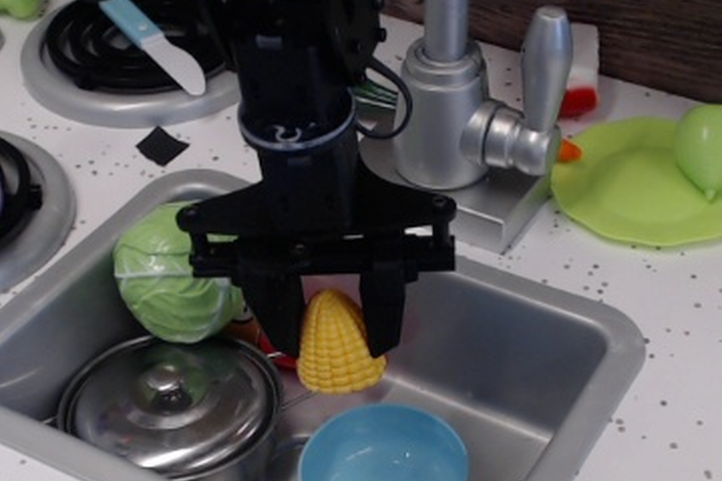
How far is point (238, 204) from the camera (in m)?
0.448
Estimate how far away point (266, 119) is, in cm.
40.1
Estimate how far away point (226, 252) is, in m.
0.458
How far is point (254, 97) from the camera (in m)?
0.395
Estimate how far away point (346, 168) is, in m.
0.425
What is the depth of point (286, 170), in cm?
41.5
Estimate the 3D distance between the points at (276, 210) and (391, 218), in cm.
4.1
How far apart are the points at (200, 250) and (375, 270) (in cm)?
6.7
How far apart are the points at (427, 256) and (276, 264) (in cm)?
5.7
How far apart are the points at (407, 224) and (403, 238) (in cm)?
1.9
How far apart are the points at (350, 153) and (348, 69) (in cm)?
5.4
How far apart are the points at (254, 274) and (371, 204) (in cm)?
5.0
